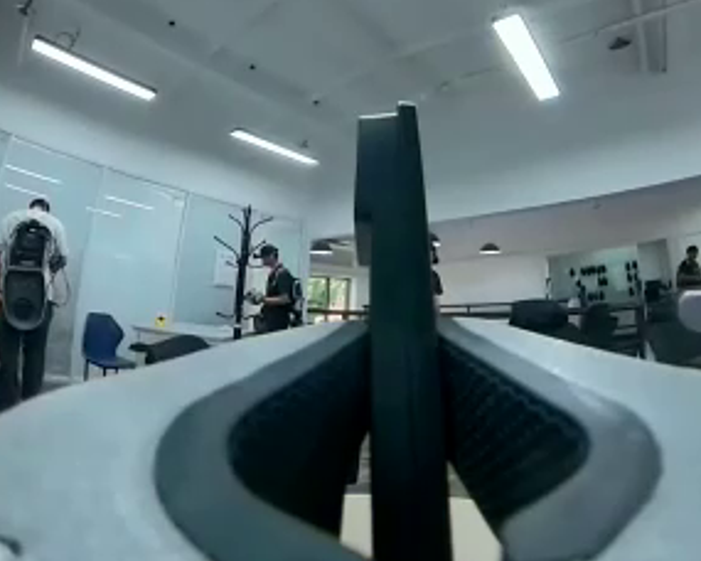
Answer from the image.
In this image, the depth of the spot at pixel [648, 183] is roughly 309.9 centimetres.
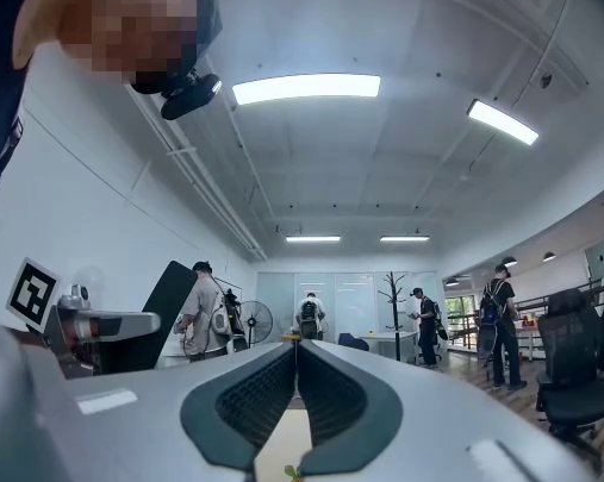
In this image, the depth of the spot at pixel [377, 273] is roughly 466.9 centimetres.
